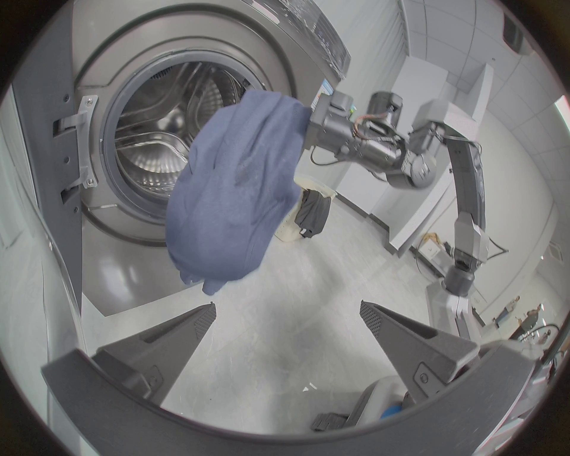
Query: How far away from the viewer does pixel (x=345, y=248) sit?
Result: around 1.221 meters
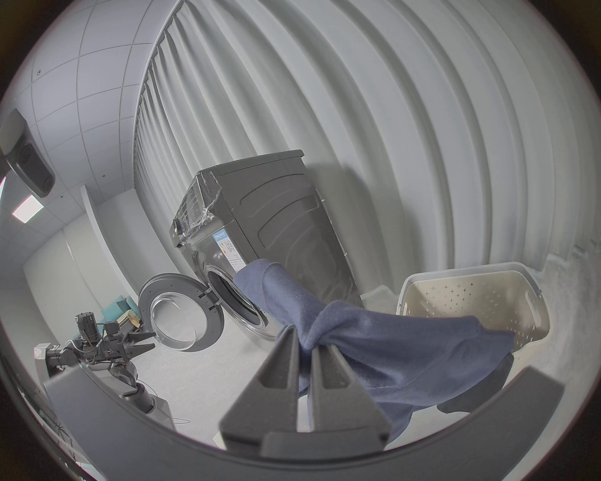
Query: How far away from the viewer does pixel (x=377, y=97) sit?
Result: around 0.452 meters
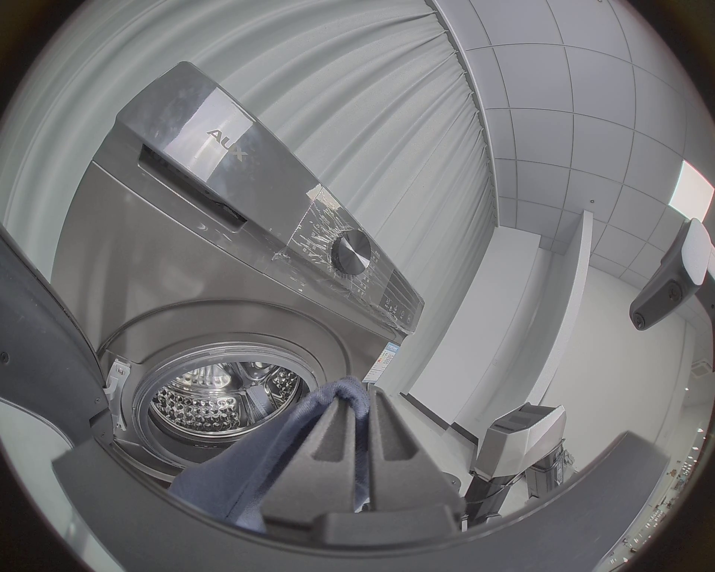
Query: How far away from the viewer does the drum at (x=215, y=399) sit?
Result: around 0.461 meters
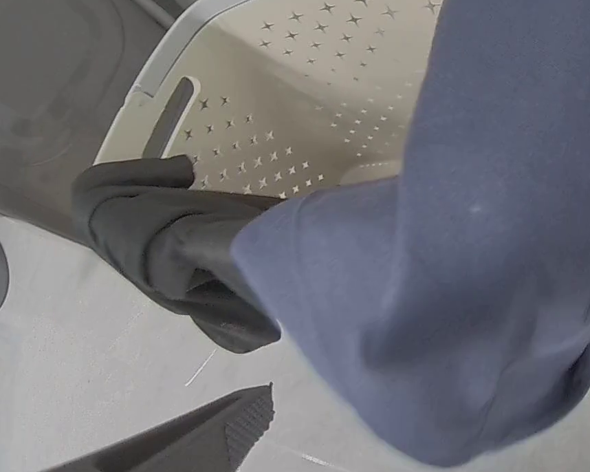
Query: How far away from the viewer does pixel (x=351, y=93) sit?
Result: around 0.431 meters
